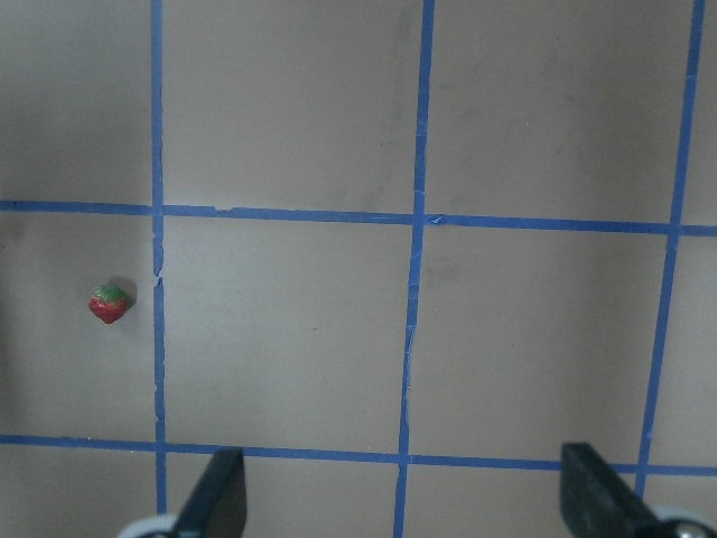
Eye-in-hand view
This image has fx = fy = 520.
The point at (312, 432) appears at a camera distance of 516 millimeters.
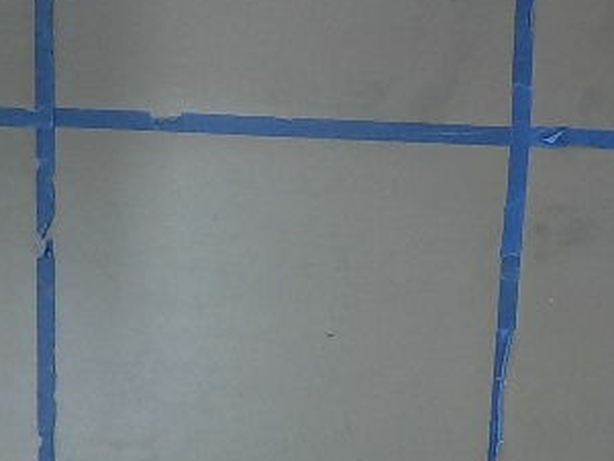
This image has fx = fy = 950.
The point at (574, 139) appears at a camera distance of 471 millimeters.
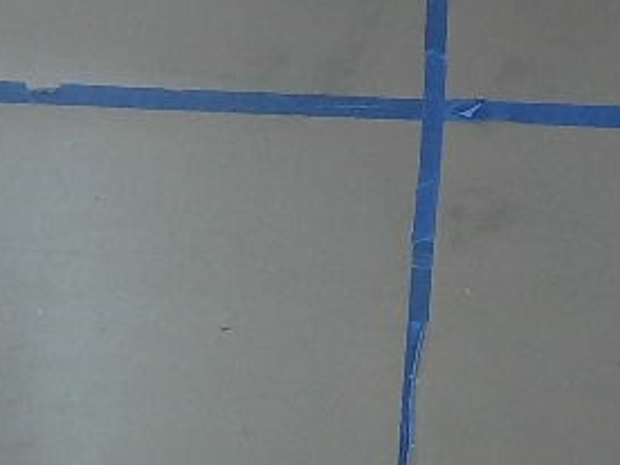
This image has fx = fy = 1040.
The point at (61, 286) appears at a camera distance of 499 millimeters.
